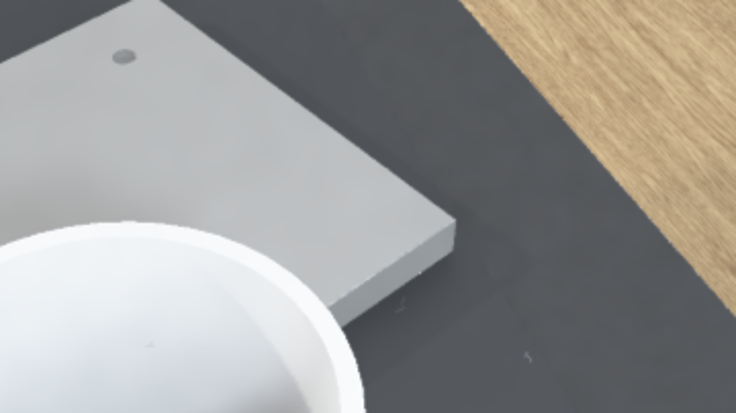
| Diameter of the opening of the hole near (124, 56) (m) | 0.009 m |
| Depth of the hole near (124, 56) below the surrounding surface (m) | 0.004 m |
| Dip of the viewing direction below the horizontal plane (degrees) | 45 degrees |
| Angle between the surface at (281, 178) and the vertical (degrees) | 90 degrees |
